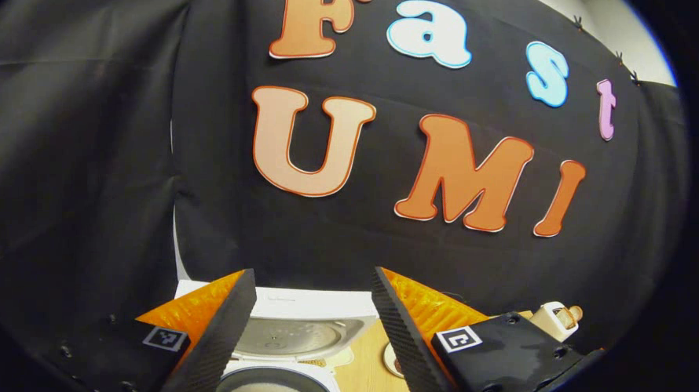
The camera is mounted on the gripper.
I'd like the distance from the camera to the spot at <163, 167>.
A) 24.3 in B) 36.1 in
A

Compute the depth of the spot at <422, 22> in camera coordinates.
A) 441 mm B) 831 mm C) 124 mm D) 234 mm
A

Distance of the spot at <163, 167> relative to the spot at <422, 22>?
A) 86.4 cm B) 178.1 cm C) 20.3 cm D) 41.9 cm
A

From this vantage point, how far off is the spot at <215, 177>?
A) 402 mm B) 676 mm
B

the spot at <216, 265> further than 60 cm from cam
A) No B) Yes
B

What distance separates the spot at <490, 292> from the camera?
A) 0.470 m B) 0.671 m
B

